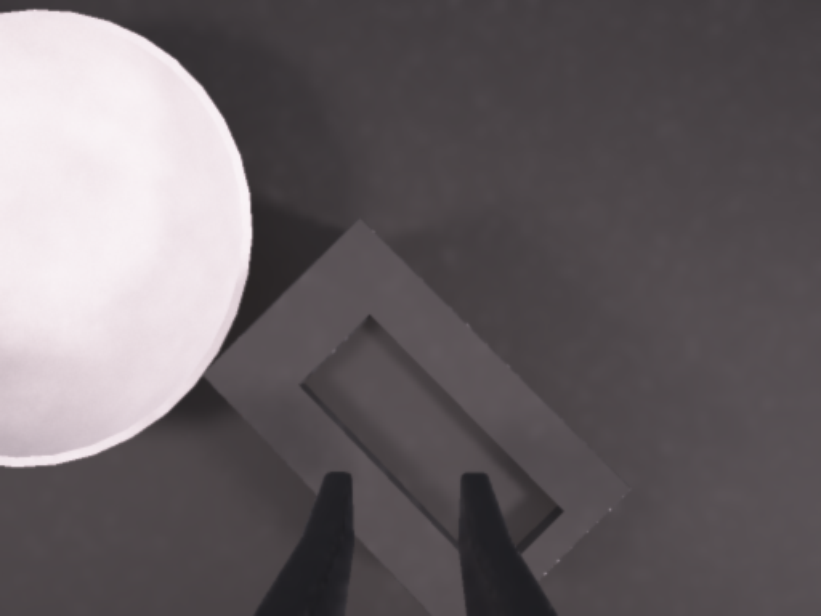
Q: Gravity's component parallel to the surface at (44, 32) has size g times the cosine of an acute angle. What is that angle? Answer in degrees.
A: approx. 27°
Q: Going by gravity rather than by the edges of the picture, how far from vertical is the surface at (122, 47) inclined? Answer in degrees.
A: approx. 28°
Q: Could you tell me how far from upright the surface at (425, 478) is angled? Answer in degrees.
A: approx. 90°
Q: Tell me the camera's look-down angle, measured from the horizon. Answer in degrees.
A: approx. 86°
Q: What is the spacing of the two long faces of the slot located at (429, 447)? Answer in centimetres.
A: approx. 3 cm
